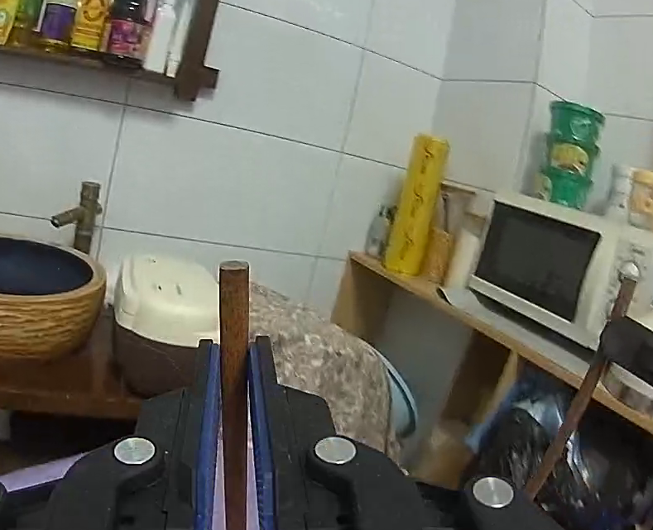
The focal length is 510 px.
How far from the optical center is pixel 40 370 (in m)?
0.743

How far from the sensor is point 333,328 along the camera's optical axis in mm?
1080

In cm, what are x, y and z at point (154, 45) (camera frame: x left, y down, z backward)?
(35.3, -46.5, -95.6)

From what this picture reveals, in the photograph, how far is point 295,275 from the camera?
1393 mm

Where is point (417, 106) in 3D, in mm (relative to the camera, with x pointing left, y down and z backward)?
(-277, -455, -1421)

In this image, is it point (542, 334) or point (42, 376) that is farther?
point (542, 334)

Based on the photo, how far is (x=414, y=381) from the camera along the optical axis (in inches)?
55.89

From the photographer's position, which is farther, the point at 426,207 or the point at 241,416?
the point at 426,207

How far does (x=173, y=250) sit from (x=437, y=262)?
663 mm

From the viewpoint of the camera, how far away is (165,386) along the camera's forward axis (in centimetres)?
78.1

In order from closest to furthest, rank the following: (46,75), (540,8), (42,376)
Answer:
(42,376) → (46,75) → (540,8)

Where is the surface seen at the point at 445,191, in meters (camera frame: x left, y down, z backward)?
(-0.314, -0.185, -1.292)

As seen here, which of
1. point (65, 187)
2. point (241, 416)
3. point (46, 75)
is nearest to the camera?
point (241, 416)

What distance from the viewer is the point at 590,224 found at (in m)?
0.905

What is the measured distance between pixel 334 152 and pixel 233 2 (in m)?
0.472

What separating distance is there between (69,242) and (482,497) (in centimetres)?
116.4

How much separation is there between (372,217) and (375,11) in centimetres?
57.9

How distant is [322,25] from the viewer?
120.8 centimetres

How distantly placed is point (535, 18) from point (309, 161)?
72.5 cm

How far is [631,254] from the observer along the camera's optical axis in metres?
0.821

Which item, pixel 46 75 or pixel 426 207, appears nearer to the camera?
pixel 46 75

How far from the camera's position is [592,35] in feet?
4.015

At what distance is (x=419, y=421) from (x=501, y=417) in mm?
500
